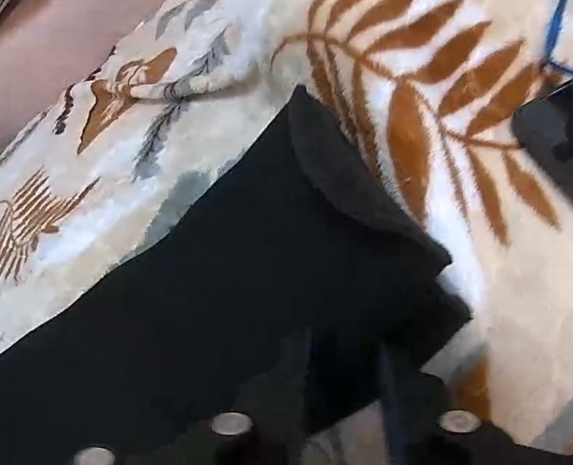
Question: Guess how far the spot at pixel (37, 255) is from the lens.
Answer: 30.7 cm

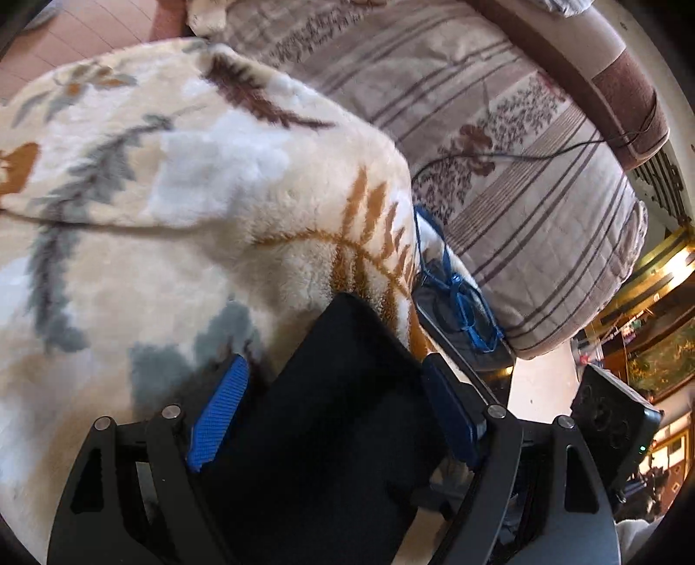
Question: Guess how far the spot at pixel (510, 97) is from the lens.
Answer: 20.2 cm

